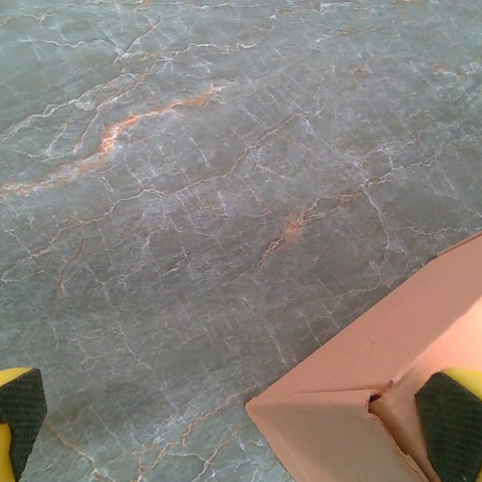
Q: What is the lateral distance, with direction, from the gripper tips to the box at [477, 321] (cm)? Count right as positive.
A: 7.7
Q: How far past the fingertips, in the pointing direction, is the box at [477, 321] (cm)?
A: 3.3
